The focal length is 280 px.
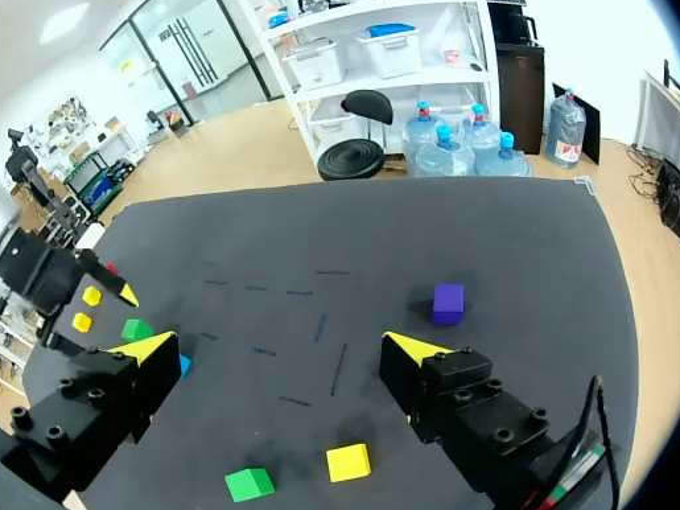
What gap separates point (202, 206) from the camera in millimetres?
535

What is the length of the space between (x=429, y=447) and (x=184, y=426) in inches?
10.65

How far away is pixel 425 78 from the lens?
3.639 feet

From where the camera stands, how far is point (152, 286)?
42.0 cm

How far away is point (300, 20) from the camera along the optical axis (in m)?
0.965

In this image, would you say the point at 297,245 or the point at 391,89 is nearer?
the point at 297,245

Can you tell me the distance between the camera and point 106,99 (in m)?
2.621

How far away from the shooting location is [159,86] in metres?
2.899

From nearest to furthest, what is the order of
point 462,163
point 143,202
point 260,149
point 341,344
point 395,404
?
point 395,404
point 341,344
point 143,202
point 462,163
point 260,149

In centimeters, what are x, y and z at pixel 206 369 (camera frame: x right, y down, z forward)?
(-15.9, 14.6, 29.8)

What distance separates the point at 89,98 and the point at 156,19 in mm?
1600

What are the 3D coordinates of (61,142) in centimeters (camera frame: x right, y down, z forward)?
(-374.6, -154.5, 212.8)

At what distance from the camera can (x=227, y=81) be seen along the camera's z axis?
2.915 m

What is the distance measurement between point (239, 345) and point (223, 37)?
3.634 metres

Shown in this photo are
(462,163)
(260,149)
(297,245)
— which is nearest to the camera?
(297,245)

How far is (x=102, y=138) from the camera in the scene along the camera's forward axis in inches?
105.84

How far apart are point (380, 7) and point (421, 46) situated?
487 millimetres

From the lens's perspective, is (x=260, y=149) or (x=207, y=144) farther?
(x=207, y=144)

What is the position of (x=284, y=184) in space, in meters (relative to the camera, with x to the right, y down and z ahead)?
(-0.370, -0.481, 1.830)

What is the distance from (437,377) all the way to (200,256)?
1.479ft

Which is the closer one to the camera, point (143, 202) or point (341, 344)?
point (341, 344)

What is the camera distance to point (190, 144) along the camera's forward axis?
9.750 ft

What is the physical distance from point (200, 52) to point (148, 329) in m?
3.789
